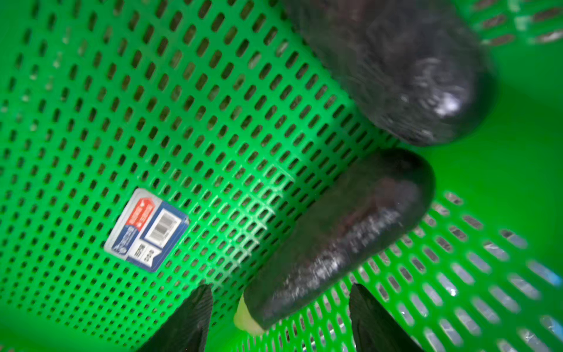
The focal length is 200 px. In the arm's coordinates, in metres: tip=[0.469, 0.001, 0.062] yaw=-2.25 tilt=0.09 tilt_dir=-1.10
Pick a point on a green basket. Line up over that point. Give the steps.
Green basket: pixel (180, 99)
Where the gripper would land: (277, 231)
Gap right in the picture ≈ -0.052 m
Gap up in the picture ≈ 0.080 m
Picture right, in the arm's axes = (cos(yaw), sin(yaw)) = (cos(-2.25), sin(-2.25)) = (-0.628, -0.778)
Picture up, in the arm's axes = (-sin(yaw), cos(yaw)) = (0.778, -0.628)
Move = gap right × picture right + gap up × picture up = -0.052 × (-0.628, -0.778) + 0.080 × (0.778, -0.628) = (0.095, -0.010) m
Goal = tip + move = (0.469, 0.001) + (0.095, -0.010) = (0.564, -0.009) m
Distance to move = √(0.095² + (-0.010)²) = 0.096 m
Lined up before the move (within 0.02 m)? 0.096 ≥ 0.02, so no
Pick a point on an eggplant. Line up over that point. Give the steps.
Eggplant: pixel (376, 203)
Where the gripper would land: (277, 231)
Gap right in the picture ≈ 0.051 m
Gap up in the picture ≈ 0.034 m
Picture right, in the arm's axes = (cos(yaw), sin(yaw)) = (cos(-2.25), sin(-2.25)) = (-0.628, -0.778)
Picture up, in the arm's axes = (-sin(yaw), cos(yaw)) = (0.778, -0.628)
Move = gap right × picture right + gap up × picture up = 0.051 × (-0.628, -0.778) + 0.034 × (0.778, -0.628) = (-0.006, -0.061) m
Goal = tip + move = (0.469, 0.001) + (-0.006, -0.061) = (0.463, -0.060) m
Distance to move = √((-0.006)² + (-0.061)²) = 0.061 m
Lined up before the move (within 0.02 m)? 0.061 ≥ 0.02, so no
